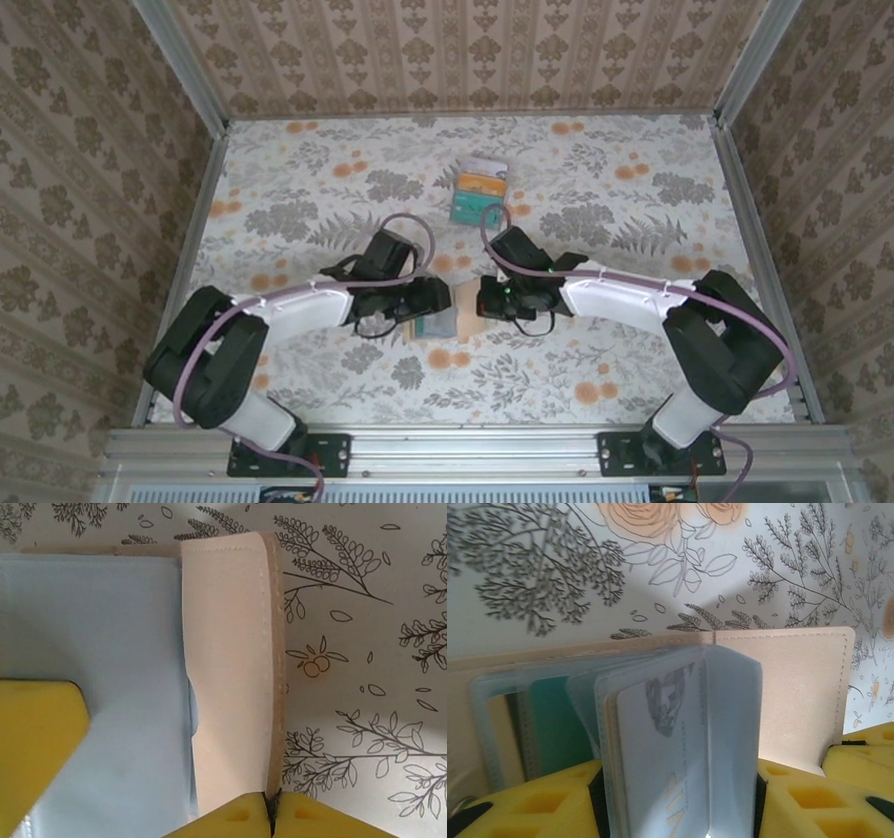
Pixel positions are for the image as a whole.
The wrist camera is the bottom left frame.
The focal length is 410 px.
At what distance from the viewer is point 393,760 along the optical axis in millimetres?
116

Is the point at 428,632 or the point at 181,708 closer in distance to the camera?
the point at 428,632

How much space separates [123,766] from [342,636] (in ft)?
0.249

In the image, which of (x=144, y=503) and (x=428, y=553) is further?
(x=144, y=503)

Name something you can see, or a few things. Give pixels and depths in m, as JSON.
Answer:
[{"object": "grey-blue sleeve", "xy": [105, 647], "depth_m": 0.118}, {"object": "cover", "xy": [226, 647], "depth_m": 0.110}]

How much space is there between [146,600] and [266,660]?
4.4 cm

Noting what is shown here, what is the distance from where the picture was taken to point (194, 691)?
131 millimetres

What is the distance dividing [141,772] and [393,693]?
8.0 cm

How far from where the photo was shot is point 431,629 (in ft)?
0.335

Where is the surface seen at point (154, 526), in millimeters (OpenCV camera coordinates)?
(-24, -51, 146)

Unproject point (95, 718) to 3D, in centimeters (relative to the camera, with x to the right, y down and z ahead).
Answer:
(-3.6, 1.4, 12.2)

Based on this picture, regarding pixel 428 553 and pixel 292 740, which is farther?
pixel 292 740

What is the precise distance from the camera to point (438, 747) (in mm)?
108

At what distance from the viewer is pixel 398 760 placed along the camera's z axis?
0.115 metres

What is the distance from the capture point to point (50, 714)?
10.7cm

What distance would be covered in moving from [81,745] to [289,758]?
0.210ft

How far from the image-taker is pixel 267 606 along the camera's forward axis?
94 millimetres

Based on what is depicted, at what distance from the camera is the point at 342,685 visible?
0.391 feet
